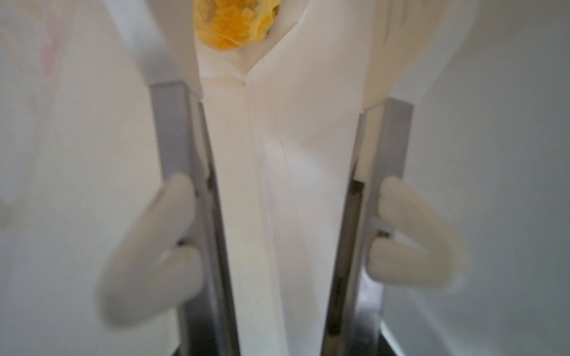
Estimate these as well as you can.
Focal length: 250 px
1. For this image, determine the depth of the point at 543,232. In inches, please.
4.7
2. How far is the point at 484,340 from me, looking through this camera, in inches?
6.2
3. In the actual world, the point at 560,147 is how far from the point at 519,119, in inches?
0.7
4. Compute the depth of the point at 477,124 in camera coordinates. In inches, please.
4.7
5. how far is it the point at 332,344 to the point at 484,340
In inches, please.
6.0
6. Given the point at 332,344 and the point at 528,68, return the one closer to the camera.
point at 332,344
